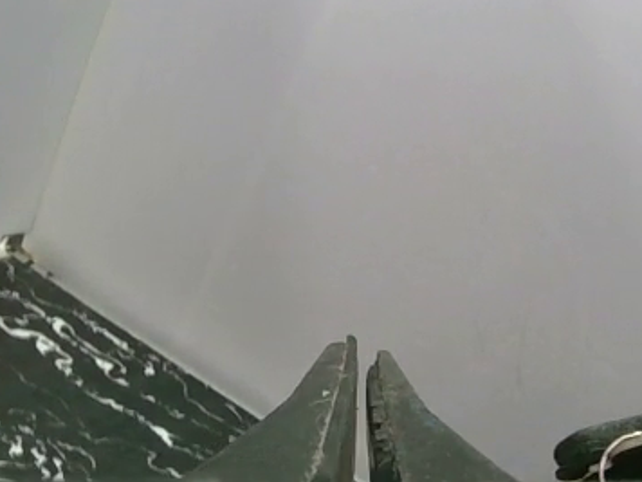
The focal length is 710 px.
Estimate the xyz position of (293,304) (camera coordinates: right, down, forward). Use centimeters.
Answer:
(-3.0, 7.1, 78.9)

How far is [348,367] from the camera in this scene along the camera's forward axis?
12.7cm

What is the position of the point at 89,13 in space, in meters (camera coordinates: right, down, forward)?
(-0.251, -0.247, 0.795)

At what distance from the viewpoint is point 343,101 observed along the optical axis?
724 millimetres

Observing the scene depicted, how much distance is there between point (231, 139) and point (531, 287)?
1.161 ft

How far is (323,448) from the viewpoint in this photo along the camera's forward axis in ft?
0.291

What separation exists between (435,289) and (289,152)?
0.692 feet

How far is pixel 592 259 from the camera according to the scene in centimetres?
65.9

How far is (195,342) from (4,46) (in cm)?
37.4

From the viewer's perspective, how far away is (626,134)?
0.628 meters

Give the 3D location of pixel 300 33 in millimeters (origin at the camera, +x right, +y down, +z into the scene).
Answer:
(-20, -210, 729)

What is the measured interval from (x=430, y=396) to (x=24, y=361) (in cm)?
41.0

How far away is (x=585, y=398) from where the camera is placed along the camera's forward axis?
685 millimetres

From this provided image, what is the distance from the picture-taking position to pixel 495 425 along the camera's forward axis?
0.726 m

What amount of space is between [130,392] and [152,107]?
12.42 inches

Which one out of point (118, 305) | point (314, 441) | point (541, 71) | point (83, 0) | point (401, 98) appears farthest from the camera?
point (118, 305)

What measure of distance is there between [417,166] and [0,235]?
51.2cm

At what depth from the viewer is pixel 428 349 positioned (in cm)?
73.8

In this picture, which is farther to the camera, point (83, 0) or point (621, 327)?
point (83, 0)

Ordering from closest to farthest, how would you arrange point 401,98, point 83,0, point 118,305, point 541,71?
1. point 541,71
2. point 401,98
3. point 83,0
4. point 118,305

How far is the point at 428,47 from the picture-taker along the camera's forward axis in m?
0.682

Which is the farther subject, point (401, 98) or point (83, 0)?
point (83, 0)

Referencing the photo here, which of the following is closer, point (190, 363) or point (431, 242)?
point (431, 242)
